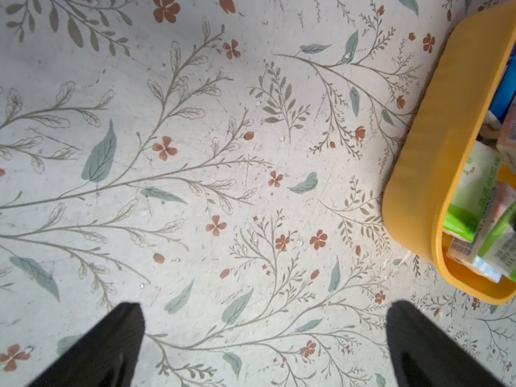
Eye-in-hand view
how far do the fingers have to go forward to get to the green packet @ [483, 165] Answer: That'd be 128 mm.
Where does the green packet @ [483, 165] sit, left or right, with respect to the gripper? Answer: right
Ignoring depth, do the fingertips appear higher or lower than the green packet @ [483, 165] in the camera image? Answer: In the camera image, the fingertips appear lower than the green packet @ [483, 165].
